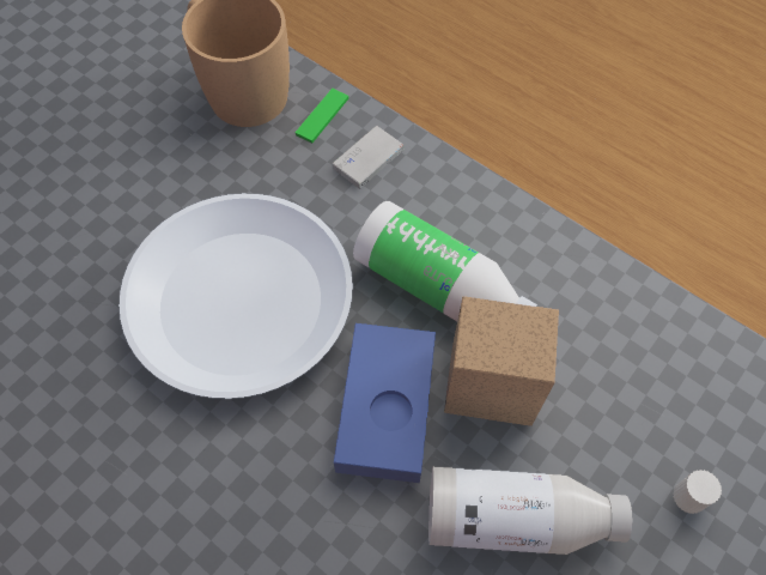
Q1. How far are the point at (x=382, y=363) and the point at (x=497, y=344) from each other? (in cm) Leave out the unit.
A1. 9.8

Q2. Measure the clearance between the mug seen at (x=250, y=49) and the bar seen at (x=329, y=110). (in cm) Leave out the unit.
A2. 2.6

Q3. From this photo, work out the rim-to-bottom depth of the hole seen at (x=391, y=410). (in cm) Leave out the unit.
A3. 0.7

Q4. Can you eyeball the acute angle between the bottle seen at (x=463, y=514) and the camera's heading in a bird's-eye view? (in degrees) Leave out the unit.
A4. 87

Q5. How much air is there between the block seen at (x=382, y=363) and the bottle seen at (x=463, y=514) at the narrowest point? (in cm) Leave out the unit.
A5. 0.7

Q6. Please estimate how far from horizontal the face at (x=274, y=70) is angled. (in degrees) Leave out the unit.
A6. 88

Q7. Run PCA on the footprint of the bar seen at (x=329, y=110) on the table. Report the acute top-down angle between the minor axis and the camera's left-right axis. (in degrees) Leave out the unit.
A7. 31

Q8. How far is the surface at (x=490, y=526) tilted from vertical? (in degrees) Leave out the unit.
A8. 52

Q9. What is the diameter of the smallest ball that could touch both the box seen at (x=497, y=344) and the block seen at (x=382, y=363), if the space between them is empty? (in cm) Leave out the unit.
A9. 1.3

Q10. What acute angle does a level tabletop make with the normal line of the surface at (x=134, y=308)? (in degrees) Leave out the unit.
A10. 43

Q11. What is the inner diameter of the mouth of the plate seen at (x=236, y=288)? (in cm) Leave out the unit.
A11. 17.0

